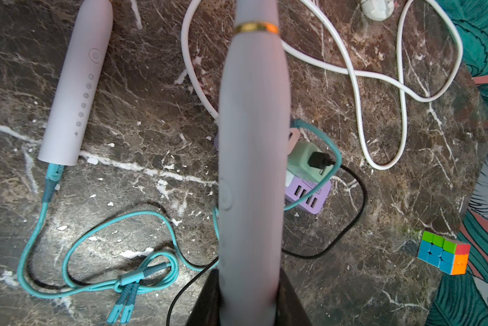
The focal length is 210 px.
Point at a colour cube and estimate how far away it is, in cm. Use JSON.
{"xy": [444, 252], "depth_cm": 39.0}
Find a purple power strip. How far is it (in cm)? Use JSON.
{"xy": [300, 186], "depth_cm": 25.2}
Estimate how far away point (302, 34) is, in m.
0.269
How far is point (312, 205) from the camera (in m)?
0.261
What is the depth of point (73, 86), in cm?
16.1
